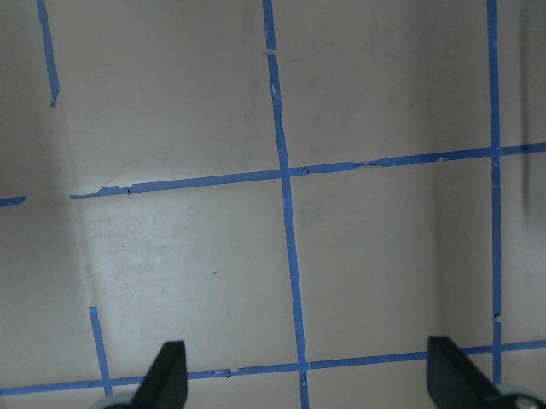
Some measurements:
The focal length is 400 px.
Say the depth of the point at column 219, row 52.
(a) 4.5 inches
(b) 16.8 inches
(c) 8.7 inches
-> b
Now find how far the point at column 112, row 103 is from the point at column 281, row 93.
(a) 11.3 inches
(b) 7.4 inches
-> b
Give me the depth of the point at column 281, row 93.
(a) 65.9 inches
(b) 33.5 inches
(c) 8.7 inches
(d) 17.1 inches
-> d
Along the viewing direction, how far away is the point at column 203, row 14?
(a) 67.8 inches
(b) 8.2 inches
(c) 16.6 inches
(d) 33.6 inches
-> c
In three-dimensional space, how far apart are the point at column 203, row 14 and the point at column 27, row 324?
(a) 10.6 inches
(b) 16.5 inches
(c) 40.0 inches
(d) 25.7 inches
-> b
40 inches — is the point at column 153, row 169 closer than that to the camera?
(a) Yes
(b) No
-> a
